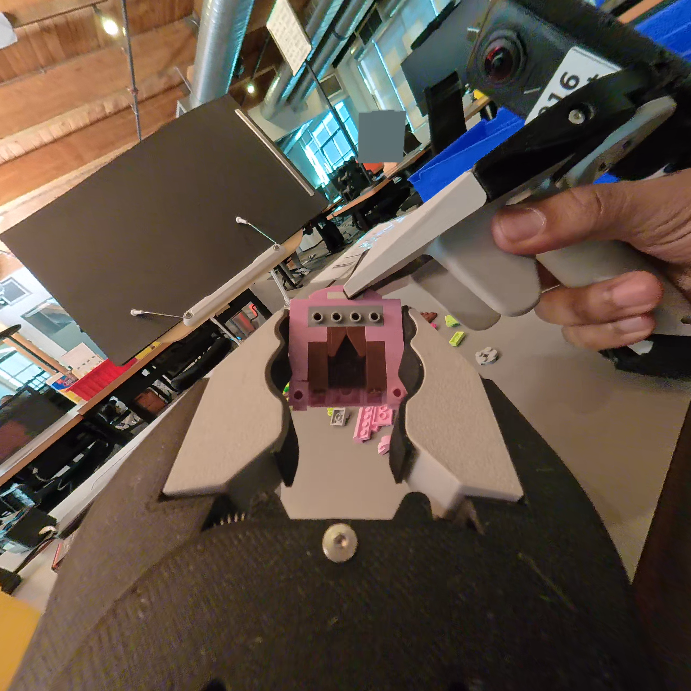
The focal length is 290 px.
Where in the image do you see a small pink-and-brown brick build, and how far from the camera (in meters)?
(346, 355), 0.122 meters

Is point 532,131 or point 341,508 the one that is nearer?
point 532,131

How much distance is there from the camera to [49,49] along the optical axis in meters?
2.914

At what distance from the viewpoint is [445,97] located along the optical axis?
1879 millimetres

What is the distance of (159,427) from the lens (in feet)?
0.249

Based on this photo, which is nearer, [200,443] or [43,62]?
[200,443]

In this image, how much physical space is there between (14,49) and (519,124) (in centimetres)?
478.7

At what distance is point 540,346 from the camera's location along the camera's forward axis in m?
0.206

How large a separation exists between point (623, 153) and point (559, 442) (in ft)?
0.451

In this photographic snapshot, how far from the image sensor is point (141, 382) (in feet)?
5.485

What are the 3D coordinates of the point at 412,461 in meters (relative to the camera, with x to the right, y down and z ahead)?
(0.016, 0.028, 0.070)

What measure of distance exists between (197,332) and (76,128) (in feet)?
15.017

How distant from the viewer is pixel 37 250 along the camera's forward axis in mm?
467

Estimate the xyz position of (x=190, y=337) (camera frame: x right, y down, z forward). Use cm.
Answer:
(-98.5, -5.4, 184.2)

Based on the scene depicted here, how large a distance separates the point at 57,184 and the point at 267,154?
589.0 cm

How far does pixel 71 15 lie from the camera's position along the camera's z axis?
9.015 ft

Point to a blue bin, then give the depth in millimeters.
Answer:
(454,163), 414 millimeters

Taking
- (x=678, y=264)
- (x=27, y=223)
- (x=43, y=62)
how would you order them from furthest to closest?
(x=43, y=62)
(x=27, y=223)
(x=678, y=264)

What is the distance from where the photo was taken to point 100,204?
48.7 centimetres
